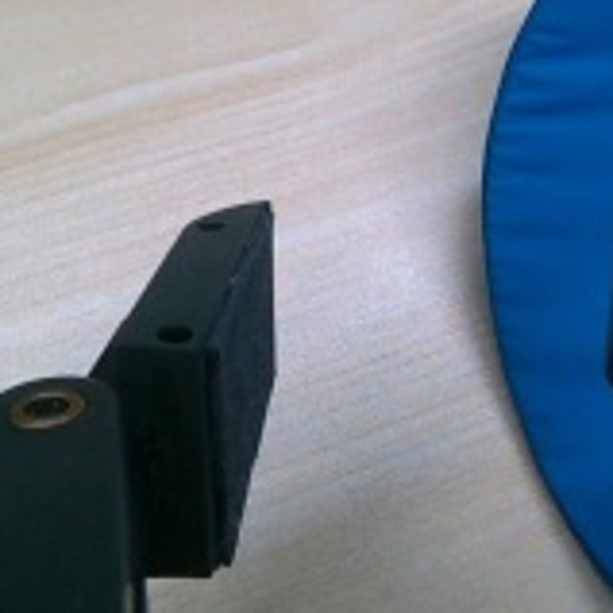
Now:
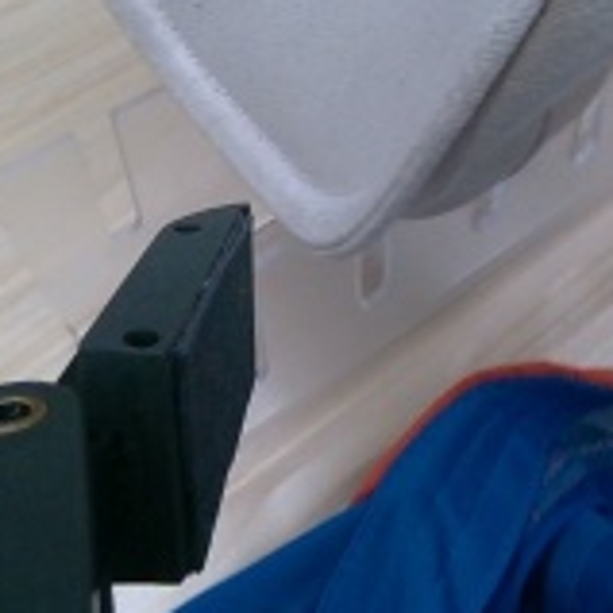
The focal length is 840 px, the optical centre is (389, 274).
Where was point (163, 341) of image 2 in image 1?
on the gripper
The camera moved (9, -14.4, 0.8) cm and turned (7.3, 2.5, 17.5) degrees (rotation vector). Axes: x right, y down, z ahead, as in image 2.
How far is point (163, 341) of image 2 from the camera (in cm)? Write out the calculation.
Match in image 1: it moves with the camera, so can't triangulate
Depth by eye: about 7.7 cm
